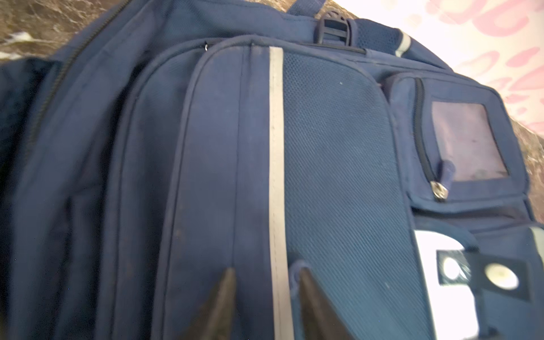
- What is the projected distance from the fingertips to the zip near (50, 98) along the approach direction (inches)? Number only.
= 0.8
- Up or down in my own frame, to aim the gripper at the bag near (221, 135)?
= up
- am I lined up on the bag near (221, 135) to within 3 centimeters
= Nope
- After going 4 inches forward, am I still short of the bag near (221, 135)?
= Nope
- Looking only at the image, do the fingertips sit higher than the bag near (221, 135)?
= Nope
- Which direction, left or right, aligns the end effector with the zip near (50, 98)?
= left
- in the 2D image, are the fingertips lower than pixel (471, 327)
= Nope
